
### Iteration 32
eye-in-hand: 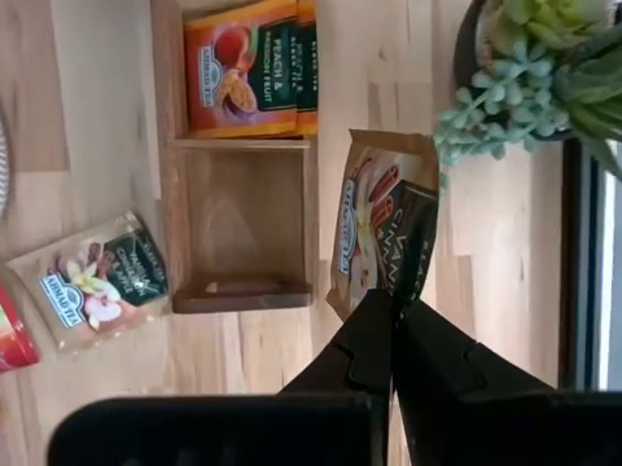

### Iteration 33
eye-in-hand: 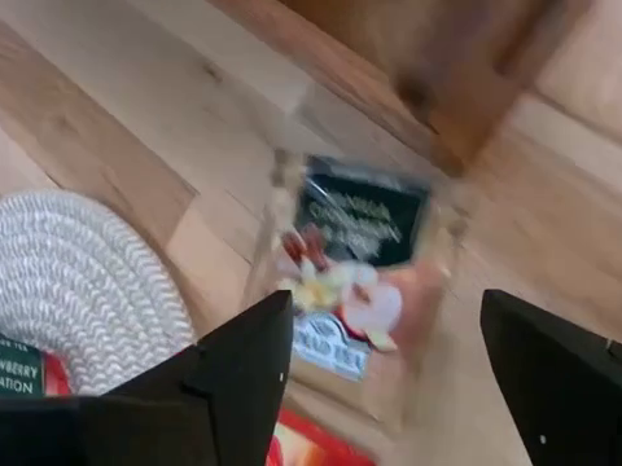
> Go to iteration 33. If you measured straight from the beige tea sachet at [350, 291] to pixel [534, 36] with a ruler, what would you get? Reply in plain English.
Around 0.092 meters, point to point.
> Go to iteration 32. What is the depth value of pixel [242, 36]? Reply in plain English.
About 0.220 meters from the camera.
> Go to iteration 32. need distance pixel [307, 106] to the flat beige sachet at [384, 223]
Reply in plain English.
Looks like 0.119 meters.
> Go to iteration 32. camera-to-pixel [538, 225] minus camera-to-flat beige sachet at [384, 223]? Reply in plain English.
0.172 meters behind.
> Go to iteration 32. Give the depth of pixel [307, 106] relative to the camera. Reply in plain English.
About 0.210 meters.
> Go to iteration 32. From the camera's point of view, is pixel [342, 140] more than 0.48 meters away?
No
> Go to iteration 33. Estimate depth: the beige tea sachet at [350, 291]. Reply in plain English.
I'd estimate 0.134 meters.
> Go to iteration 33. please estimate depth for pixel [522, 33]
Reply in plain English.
It's 0.111 meters away.
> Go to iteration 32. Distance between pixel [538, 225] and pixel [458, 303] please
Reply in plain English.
approx 0.080 meters
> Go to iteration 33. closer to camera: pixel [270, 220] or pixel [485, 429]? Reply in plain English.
Pixel [485, 429] is closer.
